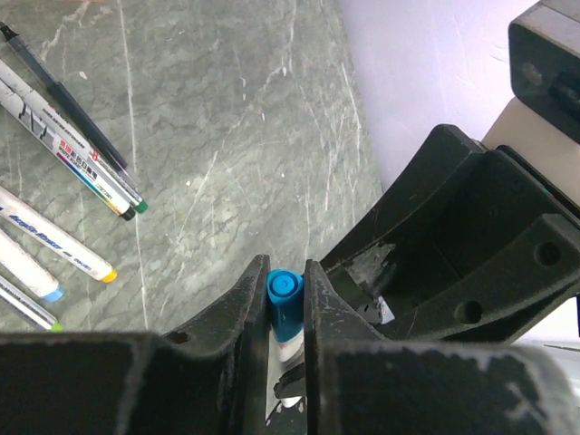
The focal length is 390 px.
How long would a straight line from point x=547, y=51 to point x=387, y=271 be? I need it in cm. 11.1 centimetres.
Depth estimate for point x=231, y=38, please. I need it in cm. 38.6 centimetres.
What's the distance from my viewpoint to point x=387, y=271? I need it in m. 0.190 metres.
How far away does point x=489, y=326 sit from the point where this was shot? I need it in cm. 14.0 centimetres.
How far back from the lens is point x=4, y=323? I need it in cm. 22.4 centimetres.
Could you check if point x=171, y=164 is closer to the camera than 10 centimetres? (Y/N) N.
